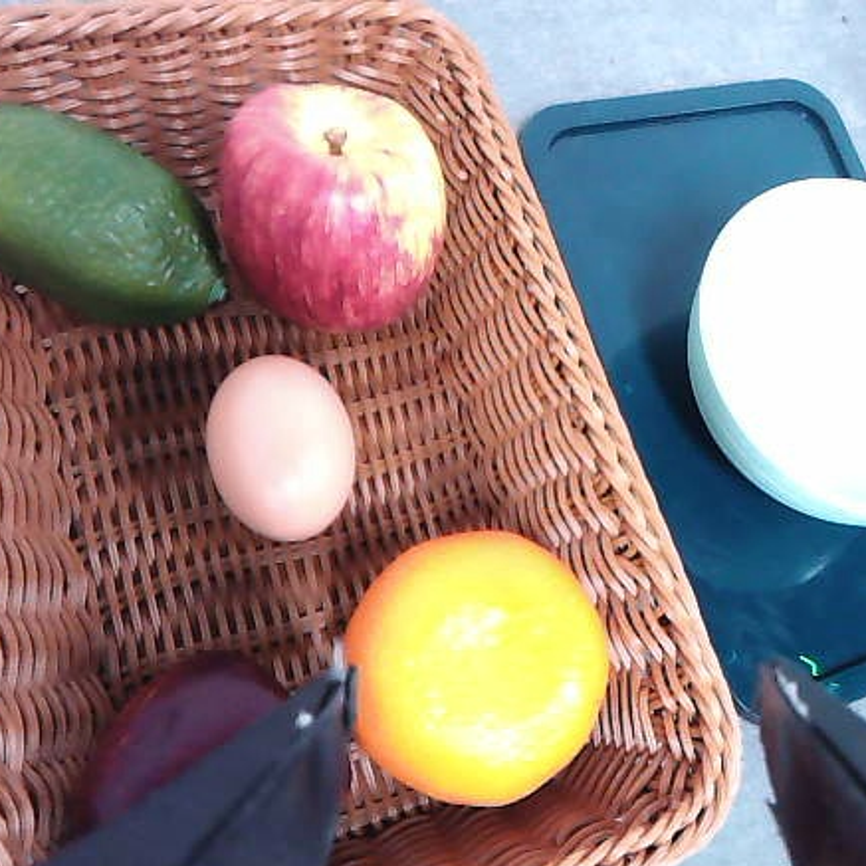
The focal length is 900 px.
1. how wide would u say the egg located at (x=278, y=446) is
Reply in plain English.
It measures about 4.2 cm.
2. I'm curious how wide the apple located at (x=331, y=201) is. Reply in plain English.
About 6.7 cm, judging by the image.
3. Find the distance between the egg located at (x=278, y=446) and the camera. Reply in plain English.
It's roughly 26.8 cm from the lens.
